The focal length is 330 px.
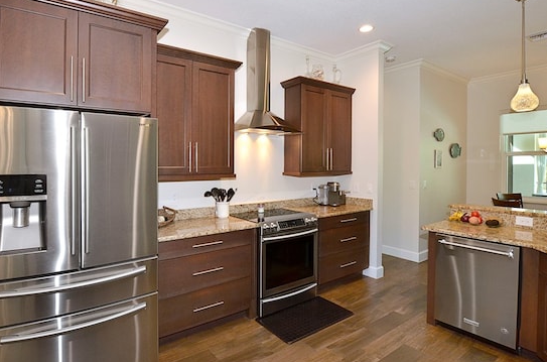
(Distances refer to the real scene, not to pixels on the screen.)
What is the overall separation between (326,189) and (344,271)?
1058 millimetres

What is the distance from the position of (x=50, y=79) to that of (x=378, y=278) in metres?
3.87

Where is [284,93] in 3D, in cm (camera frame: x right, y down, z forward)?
(15, -109, 410)

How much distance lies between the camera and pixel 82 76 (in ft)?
6.72

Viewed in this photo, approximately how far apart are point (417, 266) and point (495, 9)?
326 centimetres

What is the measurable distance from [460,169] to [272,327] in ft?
15.0

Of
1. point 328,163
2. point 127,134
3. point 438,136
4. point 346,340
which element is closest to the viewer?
point 127,134

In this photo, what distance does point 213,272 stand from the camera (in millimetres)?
2819

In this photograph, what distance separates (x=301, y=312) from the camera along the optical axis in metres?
3.24

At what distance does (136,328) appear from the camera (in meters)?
2.13

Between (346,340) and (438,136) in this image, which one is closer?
(346,340)

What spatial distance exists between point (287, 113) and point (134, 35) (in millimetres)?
2154

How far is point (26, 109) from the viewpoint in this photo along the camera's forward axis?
1790mm

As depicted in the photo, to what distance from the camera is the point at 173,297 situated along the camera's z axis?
2.62m

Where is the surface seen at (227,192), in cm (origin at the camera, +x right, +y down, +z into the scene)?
(-47, 12, 340)

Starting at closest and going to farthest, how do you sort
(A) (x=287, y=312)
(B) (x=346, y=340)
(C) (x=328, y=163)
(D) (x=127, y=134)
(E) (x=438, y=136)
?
(D) (x=127, y=134)
(B) (x=346, y=340)
(A) (x=287, y=312)
(C) (x=328, y=163)
(E) (x=438, y=136)

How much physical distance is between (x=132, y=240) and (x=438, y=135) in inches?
187

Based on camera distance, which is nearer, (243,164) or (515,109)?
(515,109)

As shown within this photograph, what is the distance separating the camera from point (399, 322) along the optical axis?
3004 mm

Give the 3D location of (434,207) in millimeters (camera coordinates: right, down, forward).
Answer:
(2582, 421, 5108)

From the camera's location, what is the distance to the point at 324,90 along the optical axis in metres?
4.06

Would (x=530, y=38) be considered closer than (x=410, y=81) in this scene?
Yes

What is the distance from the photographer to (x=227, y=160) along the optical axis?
3.25 m
